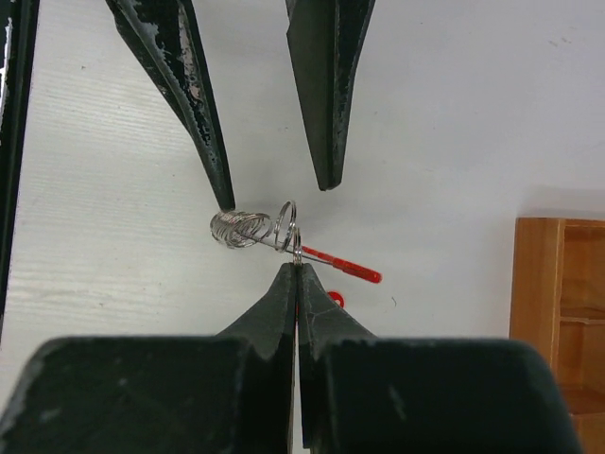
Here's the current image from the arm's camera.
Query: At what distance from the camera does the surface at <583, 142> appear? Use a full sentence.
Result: From the lens, the surface at <583, 142> is about 36.8 cm away.
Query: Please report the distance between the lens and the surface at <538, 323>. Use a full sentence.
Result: The camera sees the surface at <538, 323> at a depth of 32.2 cm.
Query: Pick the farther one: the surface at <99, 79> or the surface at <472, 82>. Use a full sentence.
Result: As for the surface at <99, 79> and the surface at <472, 82>, the farther away is the surface at <472, 82>.
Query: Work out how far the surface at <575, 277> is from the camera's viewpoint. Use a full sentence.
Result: Measured from the camera, the surface at <575, 277> is 36.7 cm away.
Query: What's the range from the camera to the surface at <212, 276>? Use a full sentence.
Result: The distance from the camera to the surface at <212, 276> comes out to 29.6 cm.
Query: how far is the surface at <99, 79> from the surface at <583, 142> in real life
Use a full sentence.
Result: The direct distance between the surface at <583, 142> and the surface at <99, 79> works out to 44.7 cm.
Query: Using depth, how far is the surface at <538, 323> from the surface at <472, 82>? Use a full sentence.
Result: Between the surface at <538, 323> and the surface at <472, 82>, the distance is 22.6 cm.
